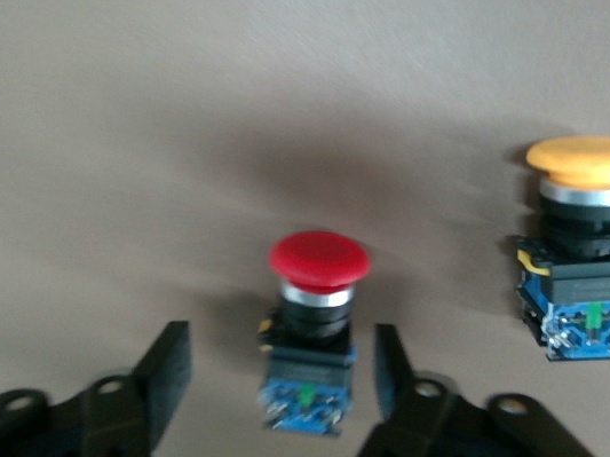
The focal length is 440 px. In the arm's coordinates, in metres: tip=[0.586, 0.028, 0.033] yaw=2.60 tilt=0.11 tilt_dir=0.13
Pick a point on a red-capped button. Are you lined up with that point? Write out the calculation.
Red-capped button: at (319, 261)
Where the gripper would land: (289, 329)
Offset right in the image ≈ 0.012 m
Offset up in the image ≈ 0.028 m
Image right, in the arm's axes = (cos(yaw), sin(yaw)) = (cos(2.60), sin(2.60)) = (-0.857, 0.516)
Image up, in the arm's axes = (-sin(yaw), cos(yaw)) = (-0.516, -0.857)
Move = offset right × image right + offset up × image up = 0.012 × (-0.857, 0.516) + 0.028 × (-0.516, -0.857) = (-0.025, -0.018) m
Goal = tip + move = (0.586, 0.028) + (-0.025, -0.018) = (0.561, 0.010) m
Length of the move = √((-0.025)² + (-0.018)²) = 0.031 m
Lined up (within 0.02 m)? 0.031 ≥ 0.02, so no
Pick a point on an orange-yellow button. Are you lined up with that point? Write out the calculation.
Orange-yellow button: at (577, 162)
Where the gripper would land: (289, 329)
Offset right in the image ≈ 0.101 m
Offset up in the image ≈ 0.068 m
Image right, in the arm's axes = (cos(yaw), sin(yaw)) = (cos(2.60), sin(2.60)) = (-0.857, 0.516)
Image up, in the arm's axes = (-sin(yaw), cos(yaw)) = (-0.516, -0.857)
Move = offset right × image right + offset up × image up = 0.101 × (-0.857, 0.516) + 0.068 × (-0.516, -0.857) = (-0.122, -0.006) m
Goal = tip + move = (0.586, 0.028) + (-0.122, -0.006) = (0.464, 0.022) m
Length of the move = √((-0.122)² + (-0.006)²) = 0.122 m
Lined up (within 0.02 m)? 0.122 ≥ 0.02, so no
